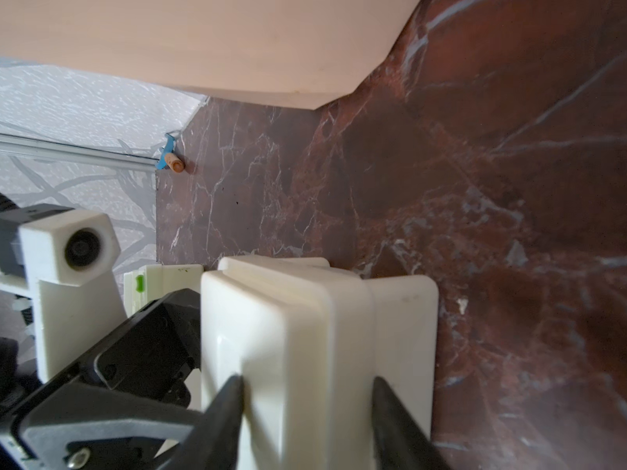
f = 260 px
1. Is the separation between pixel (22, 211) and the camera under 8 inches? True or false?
true
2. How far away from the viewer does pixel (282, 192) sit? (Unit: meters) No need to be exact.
0.23
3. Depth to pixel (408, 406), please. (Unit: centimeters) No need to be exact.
12
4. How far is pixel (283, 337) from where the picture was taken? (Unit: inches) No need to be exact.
3
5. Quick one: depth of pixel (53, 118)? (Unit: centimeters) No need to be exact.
51
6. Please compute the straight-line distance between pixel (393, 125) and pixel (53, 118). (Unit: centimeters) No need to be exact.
69
